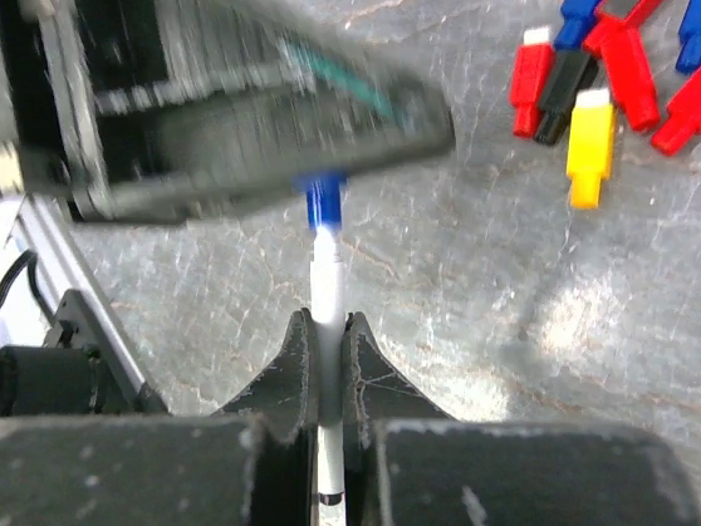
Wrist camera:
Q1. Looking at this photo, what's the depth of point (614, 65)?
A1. 17.0 cm.

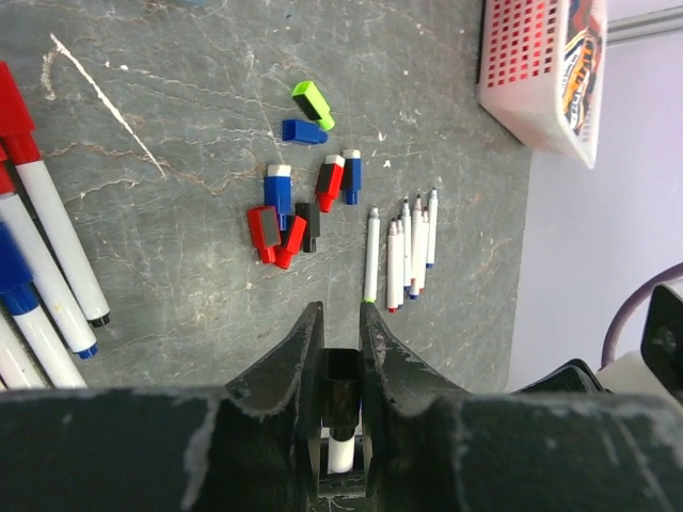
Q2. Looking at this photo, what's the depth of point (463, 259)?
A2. 53.3 cm.

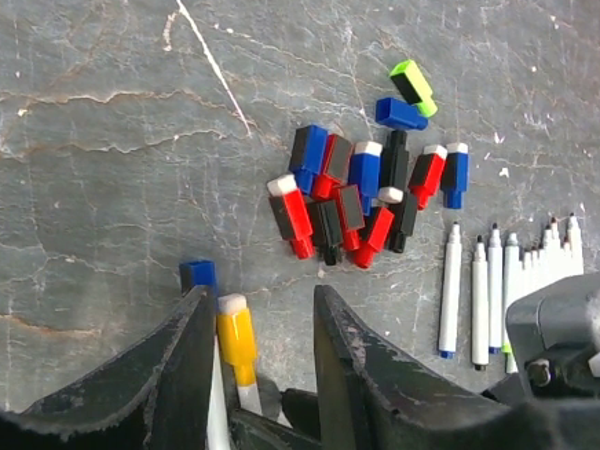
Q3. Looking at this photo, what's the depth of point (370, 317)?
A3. 30.4 cm.

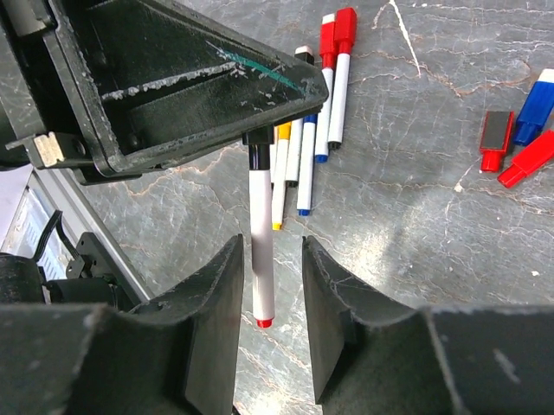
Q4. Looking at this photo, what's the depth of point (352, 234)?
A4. 23.8 cm.

